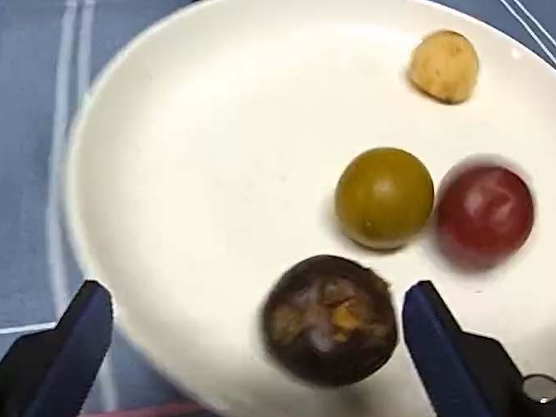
Q: To drag the green fruit @ <385, 187> toward the centre of the photo, which way should it be pulled, right or left?
A: left
Q: Which side edge of the image is the green fruit @ <385, 187> not close to, right or left?
A: left
Q: If you slide a card upward over the picture from the bottom, which of the green fruit @ <385, 187> or the dark fruit @ <326, 321> disappears later?
A: the green fruit
